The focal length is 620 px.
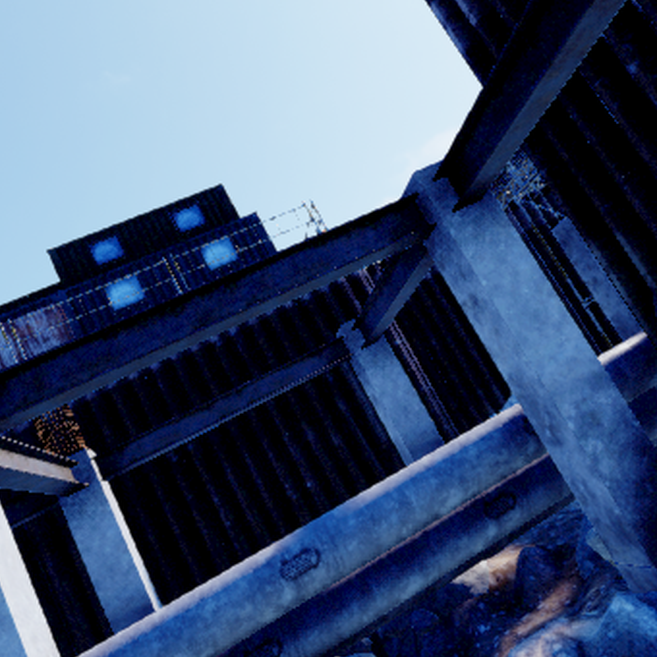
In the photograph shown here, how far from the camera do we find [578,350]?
5.49 meters

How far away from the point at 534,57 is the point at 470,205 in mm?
1801

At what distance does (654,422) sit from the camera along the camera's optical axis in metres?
8.16

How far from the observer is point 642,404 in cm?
824

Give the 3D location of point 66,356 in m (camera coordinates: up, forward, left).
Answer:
(-0.22, 5.22, 2.15)

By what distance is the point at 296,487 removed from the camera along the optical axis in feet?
47.2

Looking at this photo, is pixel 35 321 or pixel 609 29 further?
pixel 35 321

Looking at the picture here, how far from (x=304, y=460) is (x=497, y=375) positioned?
27.1 ft

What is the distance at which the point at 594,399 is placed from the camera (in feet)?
17.6

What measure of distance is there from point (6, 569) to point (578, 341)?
16.3 ft

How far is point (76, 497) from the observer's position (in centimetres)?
931

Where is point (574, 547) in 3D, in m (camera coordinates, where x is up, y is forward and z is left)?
(-2.86, 8.04, -3.24)

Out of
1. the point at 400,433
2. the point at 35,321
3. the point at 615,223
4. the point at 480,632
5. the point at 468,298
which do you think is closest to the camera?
the point at 468,298

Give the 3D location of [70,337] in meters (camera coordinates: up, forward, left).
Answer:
(-0.21, 17.07, 6.95)

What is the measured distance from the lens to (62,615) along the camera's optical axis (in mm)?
13064

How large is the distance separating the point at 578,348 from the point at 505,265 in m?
1.00

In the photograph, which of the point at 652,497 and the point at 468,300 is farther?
the point at 468,300

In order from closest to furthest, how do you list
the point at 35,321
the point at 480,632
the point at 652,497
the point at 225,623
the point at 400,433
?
the point at 652,497 < the point at 225,623 < the point at 480,632 < the point at 400,433 < the point at 35,321

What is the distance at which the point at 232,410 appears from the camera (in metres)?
10.2

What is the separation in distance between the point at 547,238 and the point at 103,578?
1812 centimetres

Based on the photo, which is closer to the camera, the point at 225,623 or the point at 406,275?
the point at 225,623

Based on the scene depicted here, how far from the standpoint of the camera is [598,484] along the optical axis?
5.25 meters

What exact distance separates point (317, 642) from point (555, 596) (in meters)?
2.92
